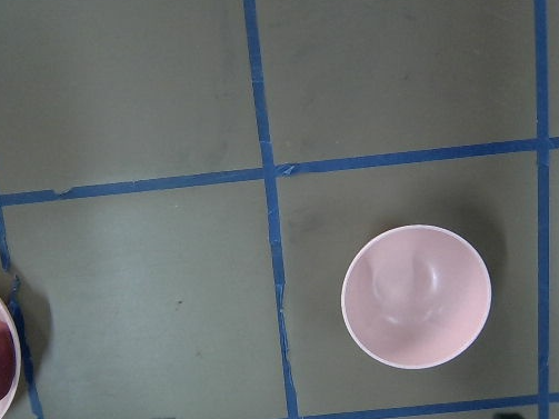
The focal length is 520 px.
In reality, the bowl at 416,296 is 11.8 cm wide.
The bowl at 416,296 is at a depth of 46.2 cm.
